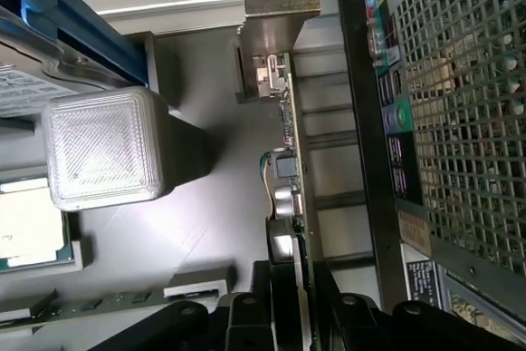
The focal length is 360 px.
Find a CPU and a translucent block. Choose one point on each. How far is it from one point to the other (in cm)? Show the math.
CPU: at (24, 225), depth ~ 21.4 cm
Translucent block: at (106, 147), depth ~ 8.9 cm
Difference across the image ~ 11.7 cm
Depth difference = 21.4 - 8.9 = 12.5 cm
Distance = sqrt(difference across the image**2 + depth difference**2) = sqrt(11.7**2 + 12.5**2) = 17.1 cm
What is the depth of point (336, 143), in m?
0.23
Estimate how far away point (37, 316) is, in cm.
20.3
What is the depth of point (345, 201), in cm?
23.1
